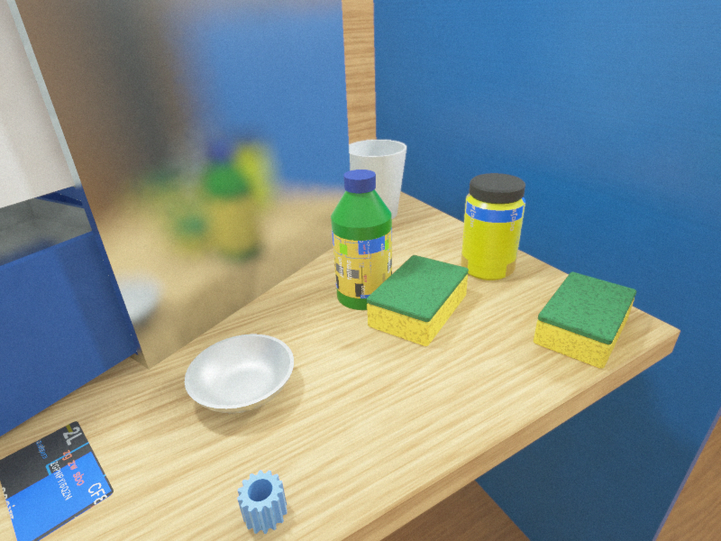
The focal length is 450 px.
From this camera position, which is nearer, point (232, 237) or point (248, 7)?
point (248, 7)

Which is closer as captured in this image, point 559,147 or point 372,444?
point 372,444

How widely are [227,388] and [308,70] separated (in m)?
0.325

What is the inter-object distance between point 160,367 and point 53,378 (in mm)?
80

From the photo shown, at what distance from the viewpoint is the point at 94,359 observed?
1.239 ft

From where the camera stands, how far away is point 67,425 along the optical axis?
1.154 feet

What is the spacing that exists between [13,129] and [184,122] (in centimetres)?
11.5

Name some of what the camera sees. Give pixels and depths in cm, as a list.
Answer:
- sponge (417,298): 42.4 cm
- bottle (360,240): 42.9 cm
- bowl (239,373): 38.9 cm

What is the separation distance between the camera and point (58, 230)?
0.634 metres

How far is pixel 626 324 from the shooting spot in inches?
17.09

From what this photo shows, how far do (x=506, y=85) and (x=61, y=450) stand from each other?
76.1 cm

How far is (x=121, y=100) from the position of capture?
32.5 cm

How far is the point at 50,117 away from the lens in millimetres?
306

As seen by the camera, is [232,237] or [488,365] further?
[232,237]

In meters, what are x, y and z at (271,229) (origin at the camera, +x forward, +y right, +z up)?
(0.489, -0.095, 0.044)

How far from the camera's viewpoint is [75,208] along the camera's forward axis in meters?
0.619

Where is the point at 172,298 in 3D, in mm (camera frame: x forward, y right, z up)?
(405, -168, -25)

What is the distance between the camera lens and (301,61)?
461 millimetres
